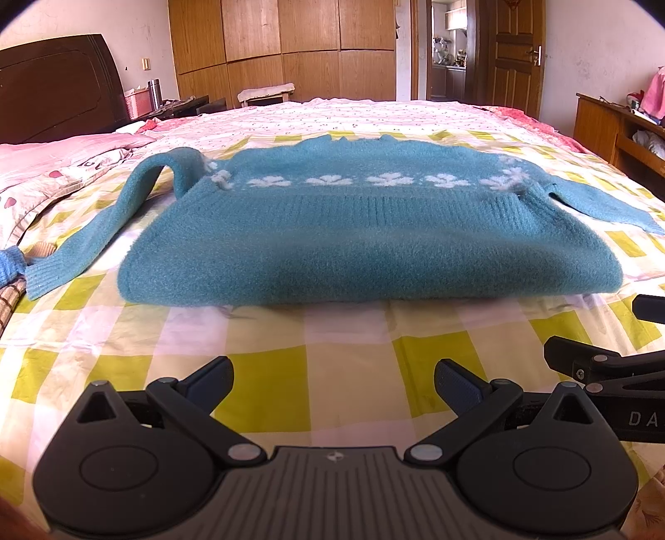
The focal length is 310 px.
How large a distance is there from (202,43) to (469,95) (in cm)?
306.9

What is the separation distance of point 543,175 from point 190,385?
0.449m

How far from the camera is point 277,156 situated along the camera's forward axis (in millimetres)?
421

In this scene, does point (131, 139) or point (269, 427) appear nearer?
point (269, 427)

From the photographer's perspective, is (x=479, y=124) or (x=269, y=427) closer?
(x=269, y=427)

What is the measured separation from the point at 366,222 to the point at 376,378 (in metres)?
0.140

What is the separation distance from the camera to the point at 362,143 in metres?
0.454

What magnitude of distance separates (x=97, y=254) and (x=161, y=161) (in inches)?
4.93

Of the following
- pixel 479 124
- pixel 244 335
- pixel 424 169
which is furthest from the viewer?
pixel 479 124

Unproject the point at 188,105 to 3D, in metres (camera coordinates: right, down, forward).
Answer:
(-0.762, -0.960, 1.281)

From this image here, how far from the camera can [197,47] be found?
1.623 m

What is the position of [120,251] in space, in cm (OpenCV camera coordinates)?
(-23.3, -4.1, 27.8)

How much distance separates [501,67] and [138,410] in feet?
10.789

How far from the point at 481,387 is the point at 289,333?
13.2 cm

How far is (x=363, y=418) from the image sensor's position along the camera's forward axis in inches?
6.01

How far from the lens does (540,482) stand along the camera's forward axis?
4.2cm

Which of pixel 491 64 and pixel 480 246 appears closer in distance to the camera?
pixel 480 246

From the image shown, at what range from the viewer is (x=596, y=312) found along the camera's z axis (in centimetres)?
19.5

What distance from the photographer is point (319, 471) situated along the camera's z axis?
54 millimetres

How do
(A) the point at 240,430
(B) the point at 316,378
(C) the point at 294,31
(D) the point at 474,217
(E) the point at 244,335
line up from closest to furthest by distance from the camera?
1. (A) the point at 240,430
2. (B) the point at 316,378
3. (E) the point at 244,335
4. (D) the point at 474,217
5. (C) the point at 294,31

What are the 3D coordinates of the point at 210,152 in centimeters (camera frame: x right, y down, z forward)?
(-26.8, -29.8, 59.0)

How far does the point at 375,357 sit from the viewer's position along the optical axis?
0.599 ft

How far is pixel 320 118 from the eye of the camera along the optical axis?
774 mm
